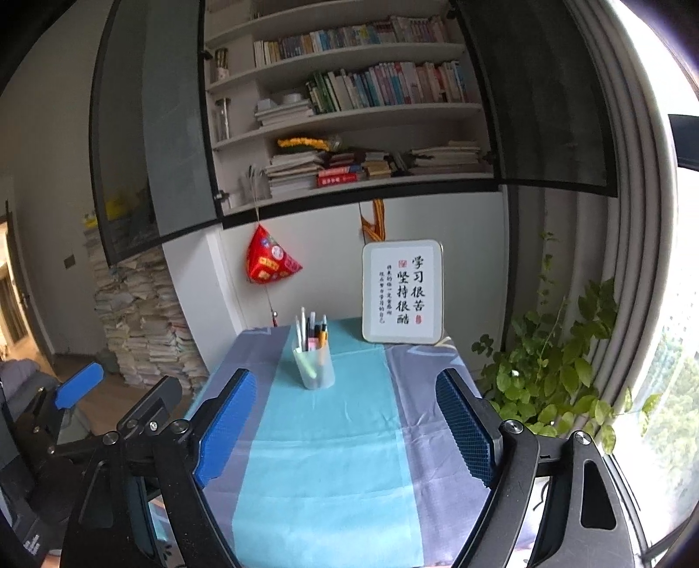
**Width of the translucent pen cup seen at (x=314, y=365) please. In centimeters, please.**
6.5 centimeters

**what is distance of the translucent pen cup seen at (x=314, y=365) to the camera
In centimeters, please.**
48.9 centimeters

